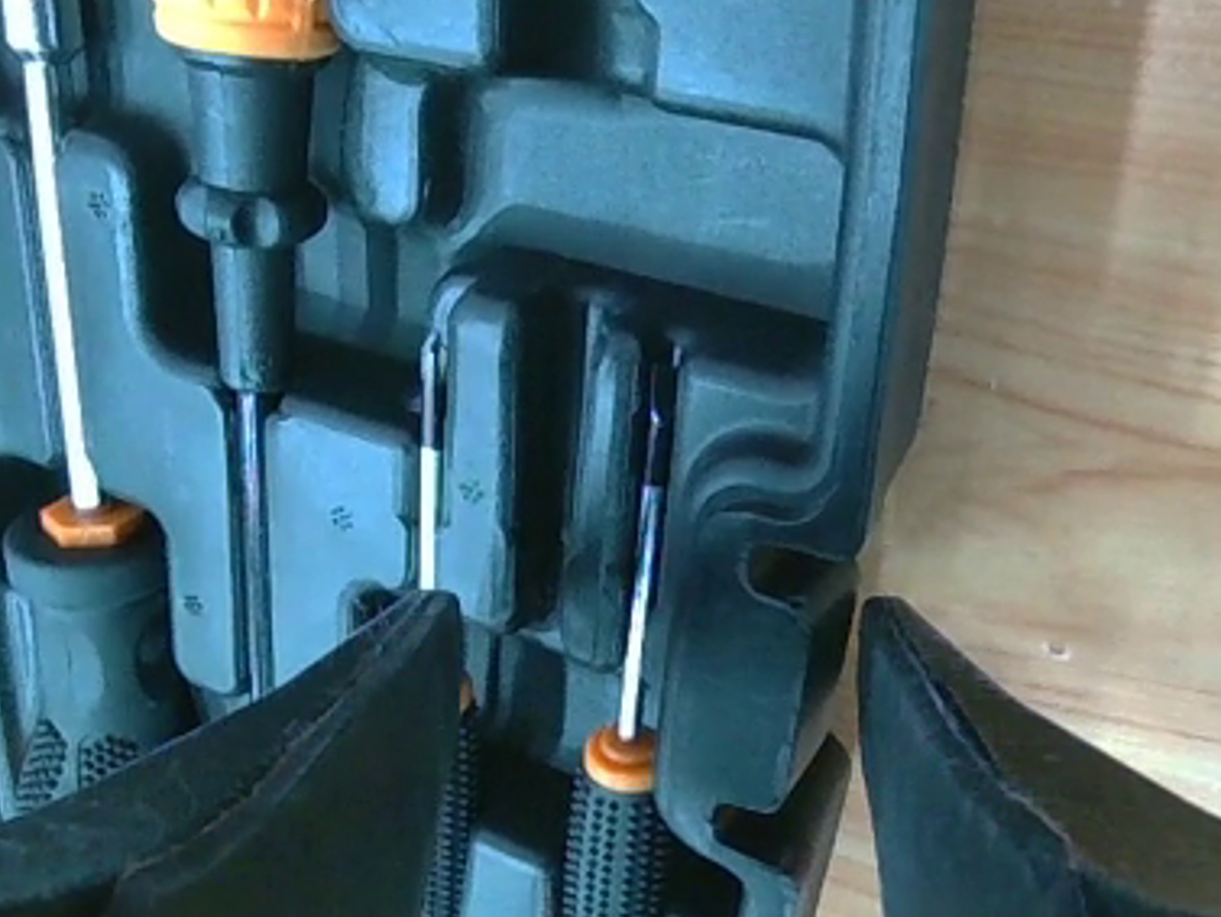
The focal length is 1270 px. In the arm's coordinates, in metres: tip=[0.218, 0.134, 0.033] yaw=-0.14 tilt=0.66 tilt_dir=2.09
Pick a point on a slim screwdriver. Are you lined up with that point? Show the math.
Slim screwdriver: at (613, 866)
Spot straight below the gripper: (655, 626)
Error right in the image ~ 0.000 m
Error up in the image ~ -0.027 m
Image right, in the arm's axes = (cos(yaw), sin(yaw)) = (cos(-0.14), sin(-0.14)) = (0.990, -0.140)
Image up, in the arm's axes = (-sin(yaw), cos(yaw)) = (0.140, 0.990)
Move = error right * image right + error up * image up = 0.000 * (0.990, -0.140) + (-0.027) * (0.140, 0.990) = (-0.004, -0.027) m
Goal = tip + move = (0.218, 0.134) + (-0.004, -0.027) = (0.214, 0.107) m
Distance to move = sqrt((-0.004)**2 + (-0.027)**2) = 0.027 m
Lined up (within 0.02 m)? 0.027 >= 0.02, so no
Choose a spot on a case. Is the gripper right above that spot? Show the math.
Case: at (642, 89)
Spot straight below the gripper: (655, 626)
Error right in the image ~ 0.001 m
Error up in the image ~ 0.062 m
Image right, in the arm's axes = (cos(yaw), sin(yaw)) = (cos(-0.14), sin(-0.14)) = (0.990, -0.140)
Image up, in the arm's axes = (-sin(yaw), cos(yaw)) = (0.140, 0.990)
Move = error right * image right + error up * image up = 0.001 * (0.990, -0.140) + 0.062 * (0.140, 0.990) = (0.010, 0.061) m
Goal = tip + move = (0.218, 0.134) + (0.010, 0.061) = (0.228, 0.195) m
Distance to move = sqrt(0.010**2 + 0.061**2) = 0.062 m
Lined up (within 0.02 m)? 0.062 >= 0.02, so no
